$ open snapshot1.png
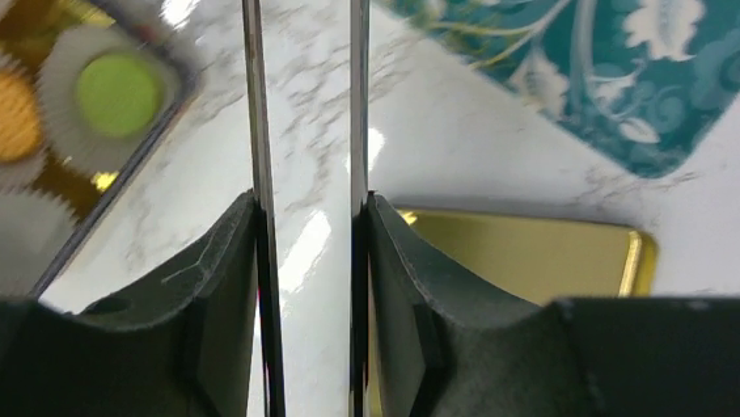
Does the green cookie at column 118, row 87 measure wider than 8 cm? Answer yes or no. no
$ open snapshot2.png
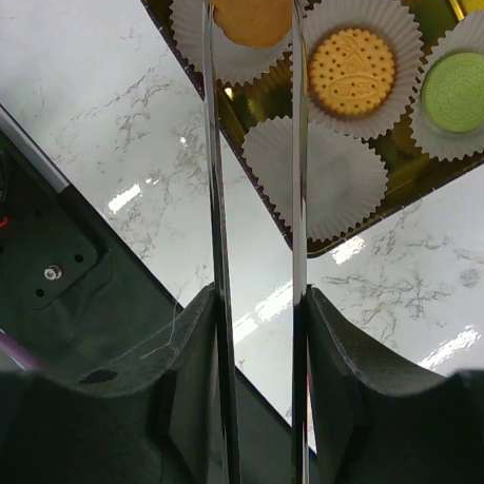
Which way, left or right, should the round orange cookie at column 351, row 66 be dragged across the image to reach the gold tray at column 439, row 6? right
